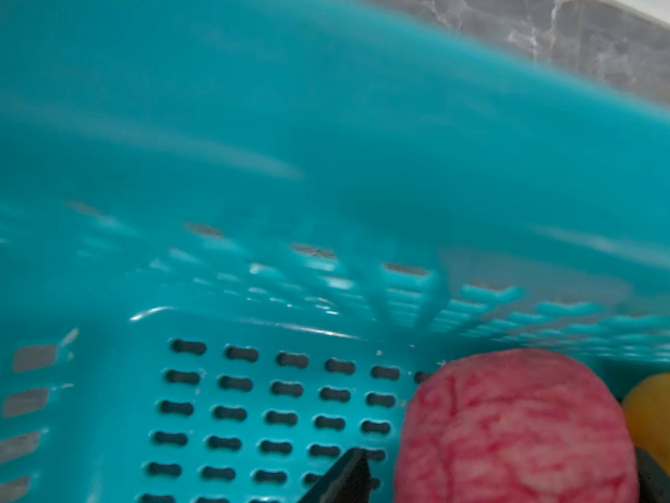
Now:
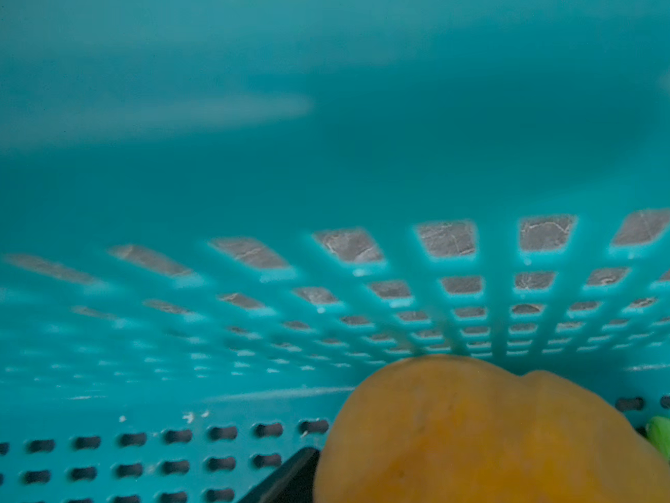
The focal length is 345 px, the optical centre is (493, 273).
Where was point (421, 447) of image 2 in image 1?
out of view
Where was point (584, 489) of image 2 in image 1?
out of view
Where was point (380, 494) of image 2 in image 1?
out of view
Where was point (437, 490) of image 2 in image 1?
out of view
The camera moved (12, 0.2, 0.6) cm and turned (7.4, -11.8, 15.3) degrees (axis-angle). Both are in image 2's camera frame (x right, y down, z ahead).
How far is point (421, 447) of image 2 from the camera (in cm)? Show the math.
In image 1: out of view, so can't triangulate
Depth ≈ 6.7 cm
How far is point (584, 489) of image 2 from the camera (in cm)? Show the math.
In image 1: out of view, so can't triangulate
Depth ≈ 6.2 cm
